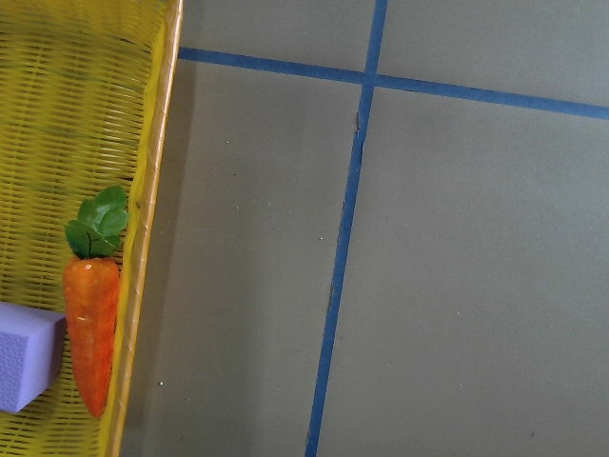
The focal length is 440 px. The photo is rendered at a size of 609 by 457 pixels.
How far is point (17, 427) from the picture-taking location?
14.76 inches

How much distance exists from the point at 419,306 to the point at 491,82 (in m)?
0.198

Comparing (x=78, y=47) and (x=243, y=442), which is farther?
(x=243, y=442)

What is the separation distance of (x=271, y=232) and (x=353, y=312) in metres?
0.100

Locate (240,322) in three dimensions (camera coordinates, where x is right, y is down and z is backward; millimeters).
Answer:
(-57, 83, -386)

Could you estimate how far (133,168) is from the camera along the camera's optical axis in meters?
0.374

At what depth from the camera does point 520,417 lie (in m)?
0.386

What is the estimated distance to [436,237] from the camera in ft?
1.239

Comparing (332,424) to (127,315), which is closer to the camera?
(127,315)

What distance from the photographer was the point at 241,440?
393 millimetres

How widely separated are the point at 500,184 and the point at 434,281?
99mm

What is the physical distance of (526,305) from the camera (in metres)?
0.380

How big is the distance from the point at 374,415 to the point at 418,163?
0.224 meters

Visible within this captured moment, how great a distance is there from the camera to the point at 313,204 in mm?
378

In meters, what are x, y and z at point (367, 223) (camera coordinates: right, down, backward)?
(0.053, -0.003, -0.378)

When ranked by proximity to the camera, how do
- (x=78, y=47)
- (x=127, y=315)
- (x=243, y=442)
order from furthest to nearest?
(x=243, y=442)
(x=78, y=47)
(x=127, y=315)

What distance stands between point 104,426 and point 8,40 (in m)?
0.329

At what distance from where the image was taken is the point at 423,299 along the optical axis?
38.2 cm

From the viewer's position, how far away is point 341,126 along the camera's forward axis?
0.373 m

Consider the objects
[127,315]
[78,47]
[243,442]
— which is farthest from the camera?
[243,442]

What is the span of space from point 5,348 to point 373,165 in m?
0.318

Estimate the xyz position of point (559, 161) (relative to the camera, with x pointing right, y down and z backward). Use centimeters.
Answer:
(21.4, -5.5, -37.0)

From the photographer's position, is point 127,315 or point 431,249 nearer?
point 127,315
